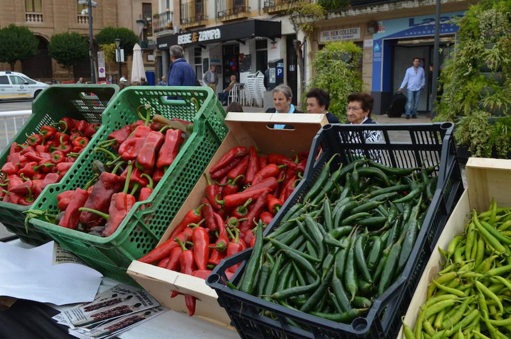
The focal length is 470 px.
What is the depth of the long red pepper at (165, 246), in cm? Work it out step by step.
Edge pixels: (143, 262), (192, 229)
Actual size ≈ 32.5 cm
Apparent size = √((192 - 143)² + (262 - 229)²) = 59 px
Distance = focal length × actual size / apparent size = 470 × 32.5 / 59 = 258.9 cm
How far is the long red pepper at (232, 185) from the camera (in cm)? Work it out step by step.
Edge pixels: (222, 192), (243, 179)
Actual size ≈ 16.6 cm
Apparent size = √((243 - 222)² + (192 - 179)²) = 25 px
Distance = focal length × actual size / apparent size = 470 × 16.6 / 25 = 312.1 cm
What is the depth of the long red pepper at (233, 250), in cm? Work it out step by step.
Edge pixels: (236, 228), (234, 273)
Actual size ≈ 24.3 cm
Apparent size = √((236 - 234)² + (273 - 228)²) = 45 px
Distance = focal length × actual size / apparent size = 470 × 24.3 / 45 = 253.8 cm
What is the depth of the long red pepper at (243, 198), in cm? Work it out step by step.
Edge pixels: (223, 202), (271, 190)
Actual size ≈ 31.2 cm
Apparent size = √((271 - 223)² + (202 - 190)²) = 49 px
Distance = focal length × actual size / apparent size = 470 × 31.2 / 49 = 299.3 cm
